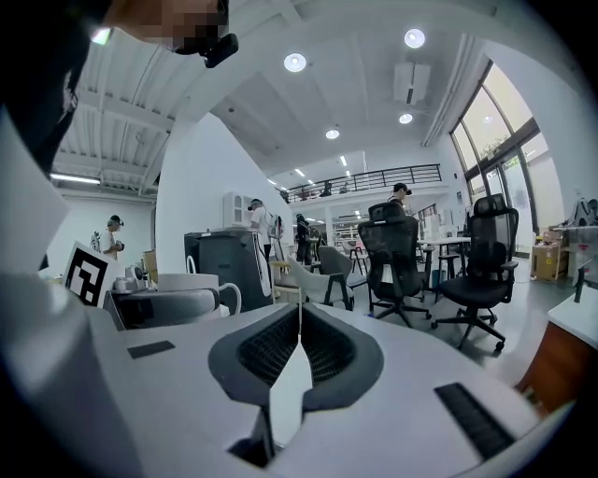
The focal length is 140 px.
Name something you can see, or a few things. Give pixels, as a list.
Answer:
- mug (194, 283)

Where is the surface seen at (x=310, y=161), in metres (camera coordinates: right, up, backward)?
(0.496, 3.637, -6.423)

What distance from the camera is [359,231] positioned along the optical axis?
1.220 m

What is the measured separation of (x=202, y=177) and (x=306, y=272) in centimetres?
247.0

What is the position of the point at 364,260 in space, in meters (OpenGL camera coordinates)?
(1.432, -0.549, -2.962)

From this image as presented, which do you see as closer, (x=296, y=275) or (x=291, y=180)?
(x=296, y=275)

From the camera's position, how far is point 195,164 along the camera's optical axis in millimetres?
1983

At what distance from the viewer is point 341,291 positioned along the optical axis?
1.044 m

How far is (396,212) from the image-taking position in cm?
94.0

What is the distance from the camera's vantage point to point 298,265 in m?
1.046

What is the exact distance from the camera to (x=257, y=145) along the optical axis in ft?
20.120

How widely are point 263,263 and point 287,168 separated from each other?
21.494ft

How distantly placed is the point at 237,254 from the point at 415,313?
1.941 metres

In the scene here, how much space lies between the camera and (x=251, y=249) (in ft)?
4.551

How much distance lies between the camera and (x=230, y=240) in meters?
1.212

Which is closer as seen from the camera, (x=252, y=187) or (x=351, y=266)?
(x=351, y=266)

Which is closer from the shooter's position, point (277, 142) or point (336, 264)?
point (336, 264)

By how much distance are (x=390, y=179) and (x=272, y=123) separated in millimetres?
5374
